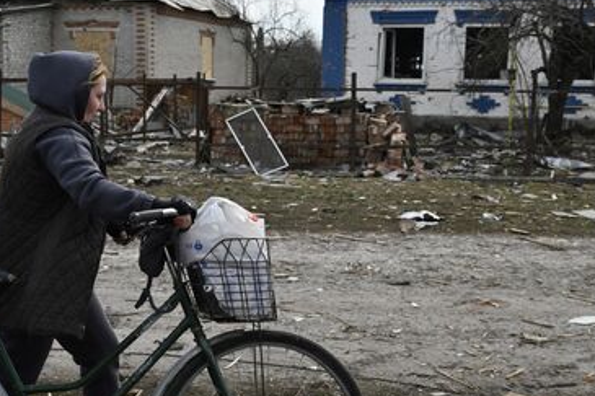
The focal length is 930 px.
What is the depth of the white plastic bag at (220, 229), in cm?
292.0
